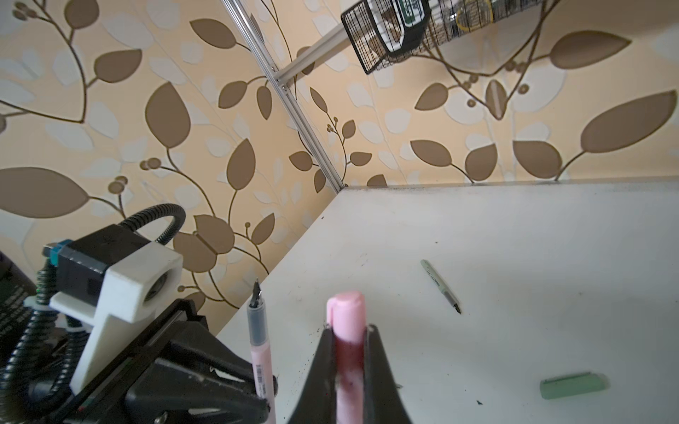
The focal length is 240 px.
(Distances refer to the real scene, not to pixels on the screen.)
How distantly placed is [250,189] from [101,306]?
0.674 meters

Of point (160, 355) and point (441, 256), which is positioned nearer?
point (160, 355)

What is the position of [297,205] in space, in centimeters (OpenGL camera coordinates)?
(-17.6, 0.8, -89.2)

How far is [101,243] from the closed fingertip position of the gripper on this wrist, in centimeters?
14.6

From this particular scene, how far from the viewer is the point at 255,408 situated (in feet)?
0.552

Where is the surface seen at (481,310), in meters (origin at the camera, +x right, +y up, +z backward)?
(0.206, -0.145, -0.359)

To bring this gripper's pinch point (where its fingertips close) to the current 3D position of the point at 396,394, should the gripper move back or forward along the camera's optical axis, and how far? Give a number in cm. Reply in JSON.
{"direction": "back", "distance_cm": 2.9}

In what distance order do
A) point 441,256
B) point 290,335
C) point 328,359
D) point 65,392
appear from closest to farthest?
1. point 328,359
2. point 65,392
3. point 441,256
4. point 290,335

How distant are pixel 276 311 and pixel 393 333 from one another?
1.067ft

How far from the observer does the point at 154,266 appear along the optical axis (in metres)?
0.136

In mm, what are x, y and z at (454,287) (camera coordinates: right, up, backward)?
(188, -127, -407)

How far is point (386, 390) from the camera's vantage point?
0.215 ft

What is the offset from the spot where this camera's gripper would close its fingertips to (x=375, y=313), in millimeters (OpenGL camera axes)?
(57, -135, -351)

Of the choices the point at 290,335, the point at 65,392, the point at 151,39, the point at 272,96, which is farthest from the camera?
the point at 272,96

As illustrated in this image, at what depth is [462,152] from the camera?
1.859ft

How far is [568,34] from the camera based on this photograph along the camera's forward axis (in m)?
0.353

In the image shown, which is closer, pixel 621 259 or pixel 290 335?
pixel 621 259

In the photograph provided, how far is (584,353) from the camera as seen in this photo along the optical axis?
271mm

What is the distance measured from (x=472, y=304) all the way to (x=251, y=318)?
342mm

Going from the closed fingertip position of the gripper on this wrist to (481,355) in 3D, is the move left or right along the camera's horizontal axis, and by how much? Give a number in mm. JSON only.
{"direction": "right", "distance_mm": 181}

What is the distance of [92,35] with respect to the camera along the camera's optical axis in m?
0.521

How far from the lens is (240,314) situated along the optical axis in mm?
665

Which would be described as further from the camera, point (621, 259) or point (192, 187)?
point (192, 187)

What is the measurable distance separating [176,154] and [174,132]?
0.053 metres

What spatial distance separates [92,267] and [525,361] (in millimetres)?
417

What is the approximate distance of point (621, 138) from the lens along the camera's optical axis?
0.387 meters

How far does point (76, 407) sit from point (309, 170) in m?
0.817
